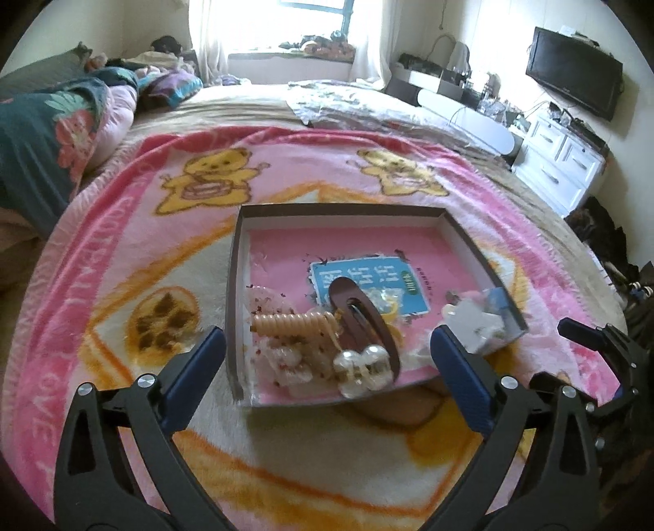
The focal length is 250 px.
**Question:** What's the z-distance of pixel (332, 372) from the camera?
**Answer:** 7.1 in

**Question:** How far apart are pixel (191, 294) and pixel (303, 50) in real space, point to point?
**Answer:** 109.4 in

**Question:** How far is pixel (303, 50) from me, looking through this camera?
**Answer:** 75.5 in

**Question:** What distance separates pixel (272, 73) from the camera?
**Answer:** 79.9 in

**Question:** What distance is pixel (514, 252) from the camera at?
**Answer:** 14.5 in

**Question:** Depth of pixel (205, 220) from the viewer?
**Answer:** 12.5 in

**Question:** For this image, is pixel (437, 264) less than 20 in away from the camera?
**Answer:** Yes

